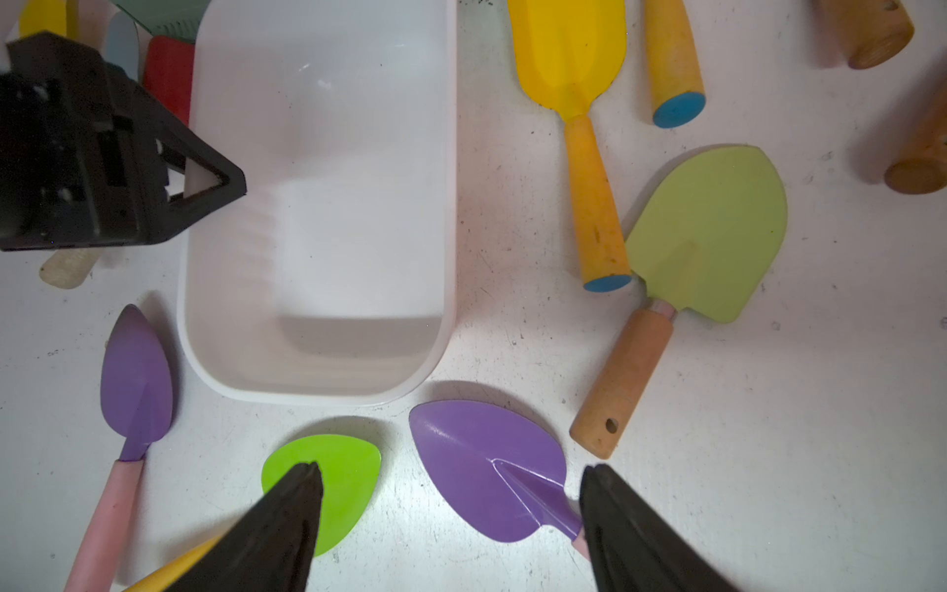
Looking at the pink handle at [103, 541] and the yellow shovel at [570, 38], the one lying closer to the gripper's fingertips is the yellow shovel.
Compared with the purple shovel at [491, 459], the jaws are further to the left in the image.
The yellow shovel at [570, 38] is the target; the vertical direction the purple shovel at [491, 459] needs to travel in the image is up.
